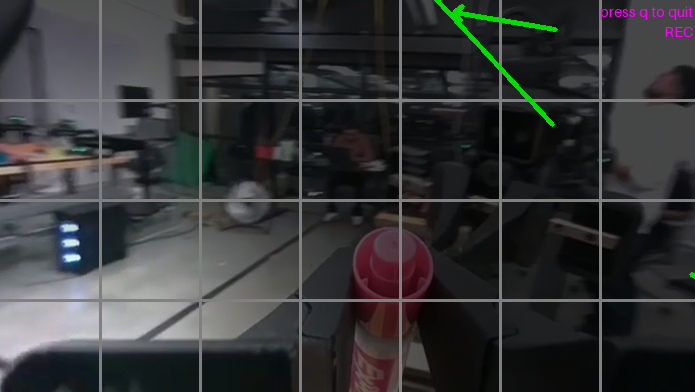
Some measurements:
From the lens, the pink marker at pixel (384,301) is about 0.08m away.
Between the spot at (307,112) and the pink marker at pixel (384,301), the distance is 4.94m.
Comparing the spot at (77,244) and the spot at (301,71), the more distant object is the spot at (301,71).
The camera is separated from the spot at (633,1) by 3.78m.
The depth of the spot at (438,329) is 0.08m.
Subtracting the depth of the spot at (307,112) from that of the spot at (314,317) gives -4.81m.
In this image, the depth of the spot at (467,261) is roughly 0.23m.
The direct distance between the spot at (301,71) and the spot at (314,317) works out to 5.05m.
